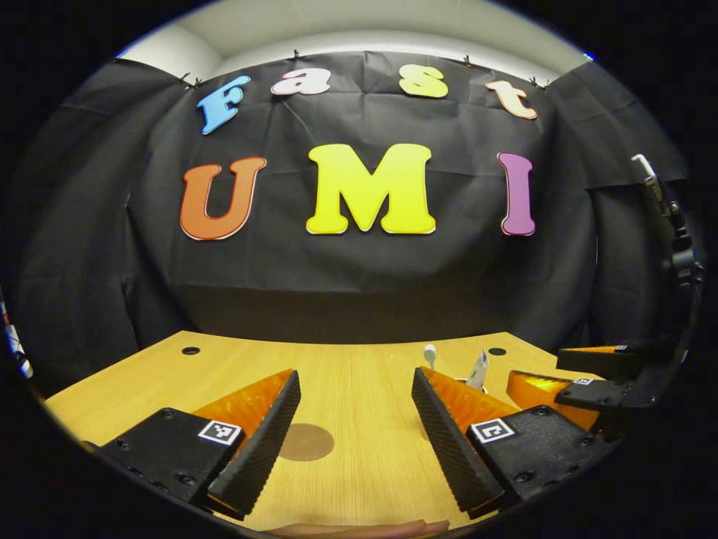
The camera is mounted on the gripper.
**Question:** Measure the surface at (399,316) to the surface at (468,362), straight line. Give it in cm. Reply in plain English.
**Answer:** The vector from the surface at (399,316) to the surface at (468,362) has a length of 22.9 centimeters.

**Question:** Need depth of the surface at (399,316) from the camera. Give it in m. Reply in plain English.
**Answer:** The surface at (399,316) appears at a camera distance of 0.613 meters.

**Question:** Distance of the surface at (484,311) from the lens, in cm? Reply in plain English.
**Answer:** In camera coordinates, the surface at (484,311) has a depth of 62.9 centimeters.

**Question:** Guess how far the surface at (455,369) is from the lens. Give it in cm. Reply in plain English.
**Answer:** The surface at (455,369) appears at a camera distance of 43.3 centimeters.

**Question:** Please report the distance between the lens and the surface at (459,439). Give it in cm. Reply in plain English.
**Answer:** The surface at (459,439) has a depth from the camera of 6.1 centimeters.

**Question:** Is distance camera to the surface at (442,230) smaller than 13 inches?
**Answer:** no

